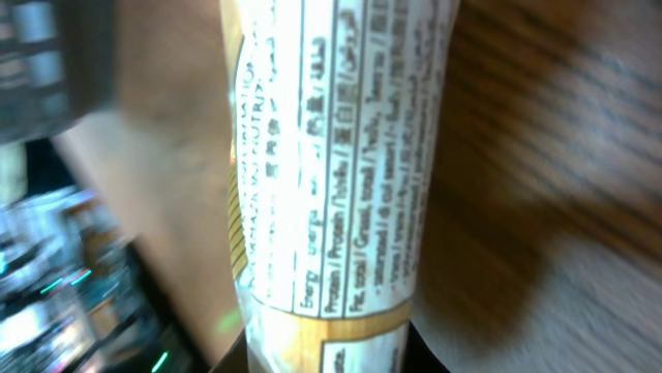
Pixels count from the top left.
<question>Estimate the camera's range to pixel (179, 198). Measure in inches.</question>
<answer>10.5</answer>
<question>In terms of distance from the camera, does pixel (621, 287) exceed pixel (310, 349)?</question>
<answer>Yes.</answer>
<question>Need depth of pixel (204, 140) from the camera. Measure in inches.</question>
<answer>8.5</answer>
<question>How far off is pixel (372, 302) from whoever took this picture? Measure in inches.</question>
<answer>2.4</answer>
